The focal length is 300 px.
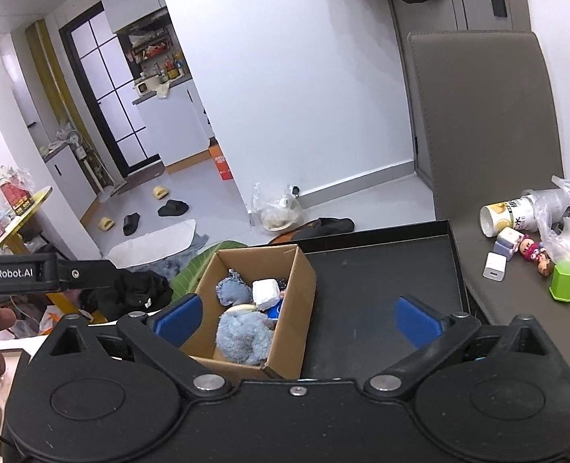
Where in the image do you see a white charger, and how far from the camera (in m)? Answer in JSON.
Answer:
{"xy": [495, 267], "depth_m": 0.397}

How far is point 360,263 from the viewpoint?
48.7 cm

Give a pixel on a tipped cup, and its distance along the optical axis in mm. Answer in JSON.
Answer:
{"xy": [509, 212], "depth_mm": 434}

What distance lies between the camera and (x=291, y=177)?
141.0 centimetres

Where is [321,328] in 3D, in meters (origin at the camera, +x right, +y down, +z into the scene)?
(0.053, 0.142, 0.423)

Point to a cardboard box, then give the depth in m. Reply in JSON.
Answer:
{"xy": [304, 280], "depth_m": 0.429}

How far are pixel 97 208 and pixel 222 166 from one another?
1.552 metres

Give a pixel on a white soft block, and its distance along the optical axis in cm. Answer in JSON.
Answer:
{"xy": [265, 292], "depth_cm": 44.3}

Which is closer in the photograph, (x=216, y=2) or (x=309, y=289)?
(x=309, y=289)

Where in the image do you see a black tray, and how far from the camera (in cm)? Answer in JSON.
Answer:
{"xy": [378, 280], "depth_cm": 44.7}

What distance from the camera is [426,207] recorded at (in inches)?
48.85

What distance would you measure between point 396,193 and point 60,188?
2.595 meters

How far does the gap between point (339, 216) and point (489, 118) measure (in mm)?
947

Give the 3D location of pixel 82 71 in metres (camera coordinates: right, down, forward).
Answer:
(-2.078, -1.592, 2.208)

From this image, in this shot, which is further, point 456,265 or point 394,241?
point 394,241

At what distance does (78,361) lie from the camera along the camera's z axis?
5.5 cm

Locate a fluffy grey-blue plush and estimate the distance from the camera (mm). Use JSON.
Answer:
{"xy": [244, 339], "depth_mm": 348}

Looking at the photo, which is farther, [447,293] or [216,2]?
[216,2]

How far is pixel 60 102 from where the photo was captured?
87.26 inches

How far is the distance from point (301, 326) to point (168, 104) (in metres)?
2.323

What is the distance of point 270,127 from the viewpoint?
4.125ft

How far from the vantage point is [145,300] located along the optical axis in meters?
1.109

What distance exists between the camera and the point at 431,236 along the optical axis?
1.516 feet
